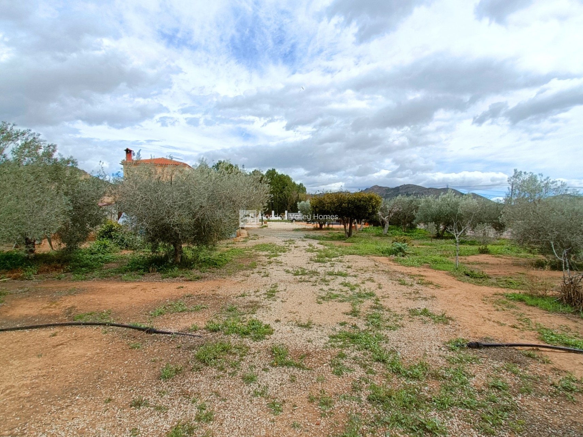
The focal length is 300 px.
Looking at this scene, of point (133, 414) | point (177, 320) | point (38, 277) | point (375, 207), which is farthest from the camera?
point (375, 207)

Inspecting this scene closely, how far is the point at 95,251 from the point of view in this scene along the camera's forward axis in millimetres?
12277

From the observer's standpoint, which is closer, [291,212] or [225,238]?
[225,238]

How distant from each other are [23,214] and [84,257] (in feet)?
14.7

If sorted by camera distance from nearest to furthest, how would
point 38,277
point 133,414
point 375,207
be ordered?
point 133,414 → point 38,277 → point 375,207

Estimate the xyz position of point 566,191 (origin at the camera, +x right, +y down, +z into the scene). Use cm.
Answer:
(1056, -103, 1156)

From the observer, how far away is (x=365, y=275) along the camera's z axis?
9.10 m

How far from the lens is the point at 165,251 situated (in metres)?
10.2

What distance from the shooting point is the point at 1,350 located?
13.2 feet

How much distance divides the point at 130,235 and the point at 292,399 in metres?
8.32

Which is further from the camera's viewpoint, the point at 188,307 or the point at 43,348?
the point at 188,307

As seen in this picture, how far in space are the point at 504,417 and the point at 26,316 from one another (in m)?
7.22

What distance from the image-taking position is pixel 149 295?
268 inches

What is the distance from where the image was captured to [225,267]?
1006cm

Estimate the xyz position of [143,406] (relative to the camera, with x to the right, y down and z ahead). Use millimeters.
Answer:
(-1452, 1850, 2912)

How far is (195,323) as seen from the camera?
507 centimetres

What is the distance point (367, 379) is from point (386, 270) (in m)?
7.05

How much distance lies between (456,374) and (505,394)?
48 centimetres

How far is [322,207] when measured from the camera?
22776 mm

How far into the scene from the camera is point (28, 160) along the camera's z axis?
8.37 m

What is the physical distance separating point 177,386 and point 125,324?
215 cm

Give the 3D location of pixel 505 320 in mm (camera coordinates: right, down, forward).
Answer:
(3866, 1850, 5418)

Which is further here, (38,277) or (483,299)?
(38,277)
